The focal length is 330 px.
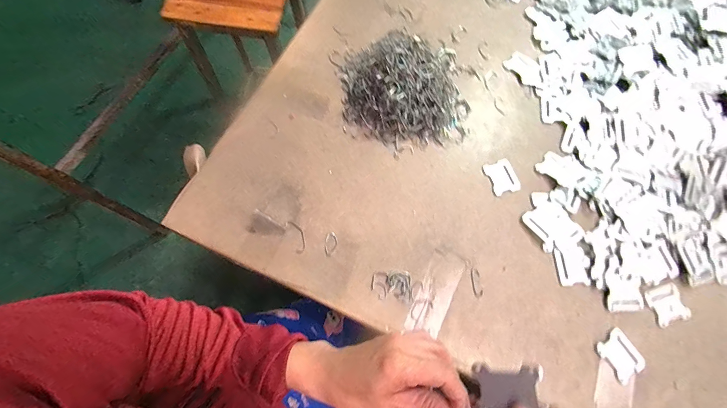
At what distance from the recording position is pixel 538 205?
0.498 m

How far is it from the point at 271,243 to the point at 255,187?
0.090 m

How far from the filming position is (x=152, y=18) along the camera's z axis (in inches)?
64.70

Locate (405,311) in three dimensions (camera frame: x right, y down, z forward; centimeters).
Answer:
(5.6, 14.4, 44.0)

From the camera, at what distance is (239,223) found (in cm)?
47.3

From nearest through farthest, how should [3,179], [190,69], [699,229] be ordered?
1. [699,229]
2. [3,179]
3. [190,69]

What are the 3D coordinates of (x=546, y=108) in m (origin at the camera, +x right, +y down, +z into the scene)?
(0.313, -0.164, 0.562)

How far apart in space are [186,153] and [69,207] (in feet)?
3.389

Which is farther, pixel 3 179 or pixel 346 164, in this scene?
pixel 3 179

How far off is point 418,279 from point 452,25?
48.2 centimetres

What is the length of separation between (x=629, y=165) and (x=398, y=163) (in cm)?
35.6

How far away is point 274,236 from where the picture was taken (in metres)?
0.468

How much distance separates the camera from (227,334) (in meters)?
0.310

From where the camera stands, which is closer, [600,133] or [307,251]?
[307,251]

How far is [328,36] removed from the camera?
600mm

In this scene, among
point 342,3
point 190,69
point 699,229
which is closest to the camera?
point 699,229

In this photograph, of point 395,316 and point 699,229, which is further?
point 699,229

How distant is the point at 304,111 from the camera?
0.540 meters

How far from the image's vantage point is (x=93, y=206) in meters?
1.200

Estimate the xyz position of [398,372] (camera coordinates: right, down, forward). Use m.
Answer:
(0.028, 0.135, 0.263)

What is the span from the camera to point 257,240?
464 mm

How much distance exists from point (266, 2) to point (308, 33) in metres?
0.356

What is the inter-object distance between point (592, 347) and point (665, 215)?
0.749 feet
